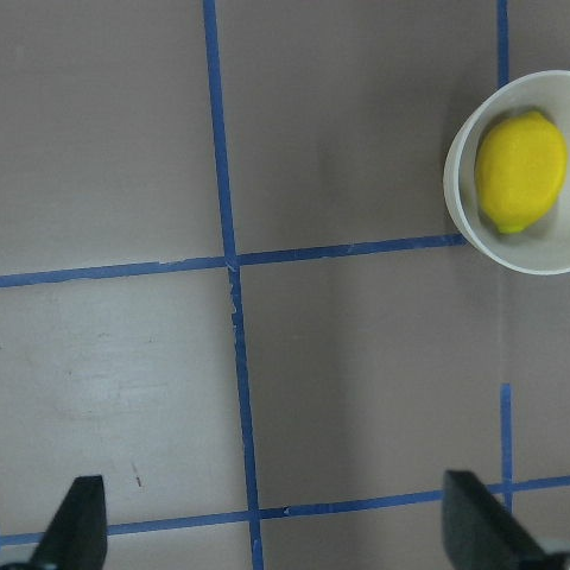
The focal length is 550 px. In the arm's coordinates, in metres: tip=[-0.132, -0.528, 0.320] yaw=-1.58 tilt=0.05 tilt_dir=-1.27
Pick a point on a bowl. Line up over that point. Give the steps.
Bowl: at (563, 242)
Where the gripper would land: (227, 316)
Gap right in the image ≈ 0.274 m
Gap up in the image ≈ 0.060 m
Image right, in the arm's axes = (cos(yaw), sin(yaw)) = (cos(-1.58), sin(-1.58)) = (-0.009, -1.000)
Image up, in the arm's axes = (-sin(yaw), cos(yaw)) = (1.000, -0.009)
Move = gap right · image right + gap up · image up = 0.274 · (-0.009, -1.000) + 0.060 · (1.000, -0.009) = (0.058, -0.275) m
New position = tip + move = (-0.132, -0.528) + (0.058, -0.275) = (-0.074, -0.803) m
Distance to move = √(0.058² + (-0.275)²) = 0.281 m
Lined up before moving (within 0.02 m)? 0.281 ≥ 0.02, so no
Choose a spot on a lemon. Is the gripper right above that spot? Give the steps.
Lemon: at (521, 163)
Where the gripper would land: (227, 316)
Gap right in the image ≈ 0.224 m
Gap up in the image ≈ 0.121 m
Image right, in the arm's axes = (cos(yaw), sin(yaw)) = (cos(-1.58), sin(-1.58)) = (-0.009, -1.000)
Image up, in the arm's axes = (-sin(yaw), cos(yaw)) = (1.000, -0.009)
Move = gap right · image right + gap up · image up = 0.224 · (-0.009, -1.000) + 0.121 · (1.000, -0.009) = (0.119, -0.225) m
New position = tip + move = (-0.132, -0.528) + (0.119, -0.225) = (-0.013, -0.753) m
Distance to move = √(0.119² + (-0.225)²) = 0.255 m
Lined up (within 0.02 m)? 0.255 ≥ 0.02, so no
